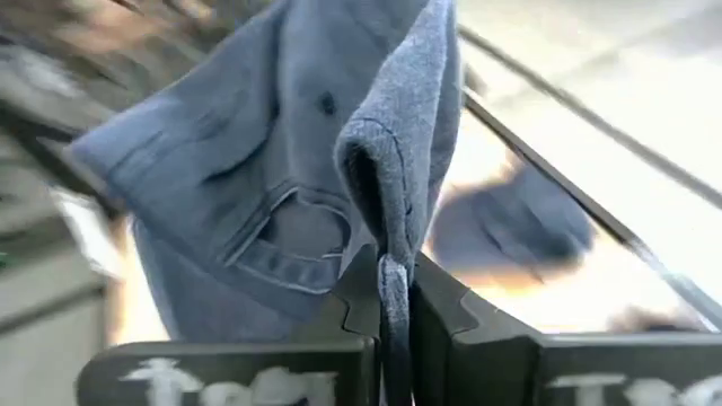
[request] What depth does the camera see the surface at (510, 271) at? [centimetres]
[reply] 54.1 cm
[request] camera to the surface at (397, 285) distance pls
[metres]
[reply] 0.080 m
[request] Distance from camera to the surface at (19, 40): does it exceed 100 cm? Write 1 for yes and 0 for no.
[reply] 1
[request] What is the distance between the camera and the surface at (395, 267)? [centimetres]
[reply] 8.3 cm
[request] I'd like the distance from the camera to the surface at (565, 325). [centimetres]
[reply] 48.1 cm
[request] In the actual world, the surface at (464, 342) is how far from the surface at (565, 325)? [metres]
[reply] 0.513 m
